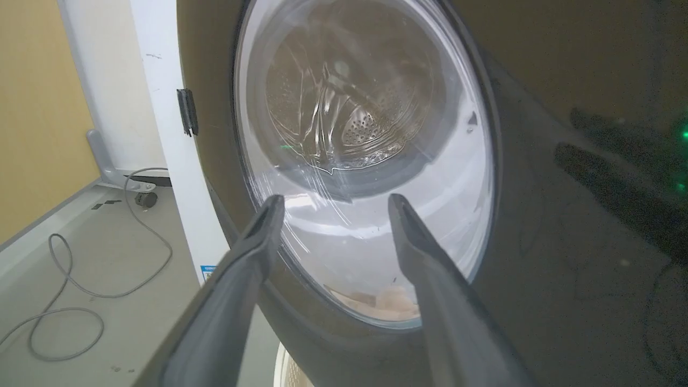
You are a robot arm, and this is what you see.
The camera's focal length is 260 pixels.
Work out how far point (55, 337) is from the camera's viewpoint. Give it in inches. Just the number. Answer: 20.7
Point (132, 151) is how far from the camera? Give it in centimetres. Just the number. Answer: 96.2
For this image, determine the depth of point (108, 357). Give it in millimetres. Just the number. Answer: 506
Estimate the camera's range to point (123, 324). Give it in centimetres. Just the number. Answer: 56.7
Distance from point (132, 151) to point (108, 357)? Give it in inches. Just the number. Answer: 28.7
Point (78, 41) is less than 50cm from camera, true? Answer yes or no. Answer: no
